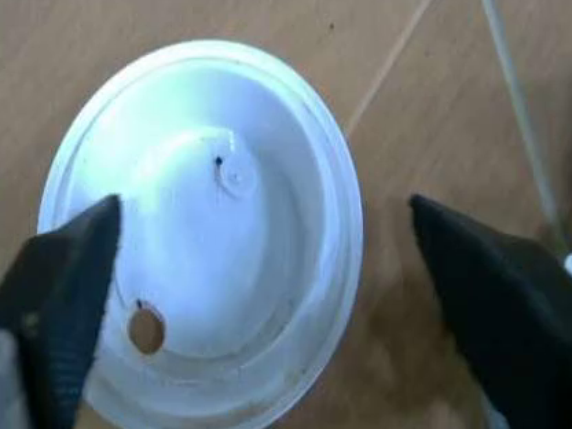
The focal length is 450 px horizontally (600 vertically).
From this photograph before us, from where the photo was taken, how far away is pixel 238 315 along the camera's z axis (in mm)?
142

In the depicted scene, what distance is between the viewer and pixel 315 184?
14.1cm

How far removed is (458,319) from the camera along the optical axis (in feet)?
0.384

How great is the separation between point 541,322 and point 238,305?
0.272 feet

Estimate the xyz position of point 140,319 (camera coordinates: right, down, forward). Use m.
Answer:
(-0.047, 0.026, 0.139)

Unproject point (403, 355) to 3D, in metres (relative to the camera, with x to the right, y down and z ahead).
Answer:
(0.039, 0.036, 0.156)

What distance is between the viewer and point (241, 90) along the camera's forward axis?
0.145m

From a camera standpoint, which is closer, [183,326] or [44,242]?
[44,242]

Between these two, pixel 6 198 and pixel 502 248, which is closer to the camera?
pixel 502 248

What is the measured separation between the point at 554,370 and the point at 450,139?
0.102 meters

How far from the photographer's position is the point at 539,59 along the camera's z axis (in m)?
0.188

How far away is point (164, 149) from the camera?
0.151m

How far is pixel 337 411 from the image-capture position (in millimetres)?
150

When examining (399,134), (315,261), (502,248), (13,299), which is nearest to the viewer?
(13,299)

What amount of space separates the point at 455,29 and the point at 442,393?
0.357 feet

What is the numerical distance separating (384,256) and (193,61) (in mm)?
84

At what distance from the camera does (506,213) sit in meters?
0.171

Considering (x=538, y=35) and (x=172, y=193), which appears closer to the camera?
(x=172, y=193)

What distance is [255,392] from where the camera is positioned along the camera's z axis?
12.8 cm

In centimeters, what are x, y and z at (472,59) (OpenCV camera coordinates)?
(7.3, -4.6, 18.8)

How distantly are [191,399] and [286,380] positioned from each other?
2.8cm

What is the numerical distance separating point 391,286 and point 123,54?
0.420ft

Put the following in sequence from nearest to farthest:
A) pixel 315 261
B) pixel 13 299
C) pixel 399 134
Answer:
pixel 13 299, pixel 315 261, pixel 399 134
